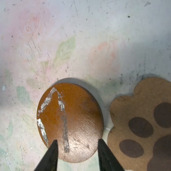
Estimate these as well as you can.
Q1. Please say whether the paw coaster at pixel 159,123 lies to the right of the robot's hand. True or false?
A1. true

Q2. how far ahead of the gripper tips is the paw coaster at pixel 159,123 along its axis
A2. Approx. 0.014 metres.

